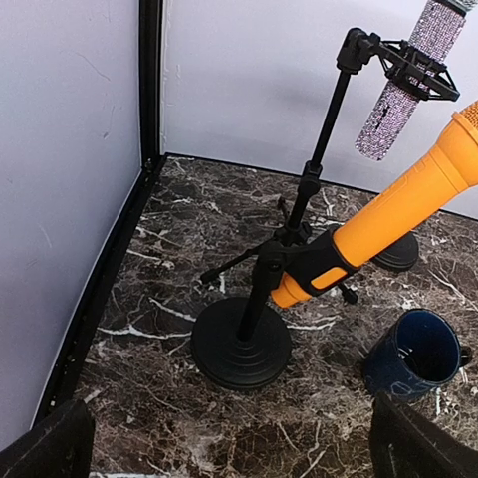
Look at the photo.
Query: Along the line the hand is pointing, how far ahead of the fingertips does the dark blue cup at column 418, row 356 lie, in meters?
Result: 0.201m
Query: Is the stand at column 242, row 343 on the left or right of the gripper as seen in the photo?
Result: right
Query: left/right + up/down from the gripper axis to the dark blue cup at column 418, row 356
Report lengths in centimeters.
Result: right by 22.9cm, down by 18.0cm
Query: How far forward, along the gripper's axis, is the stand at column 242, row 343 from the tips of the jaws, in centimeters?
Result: 21.4cm
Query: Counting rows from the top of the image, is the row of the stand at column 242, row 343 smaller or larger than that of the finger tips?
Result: smaller
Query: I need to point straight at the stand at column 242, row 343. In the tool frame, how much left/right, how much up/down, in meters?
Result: right by 0.016m, down by 0.154m
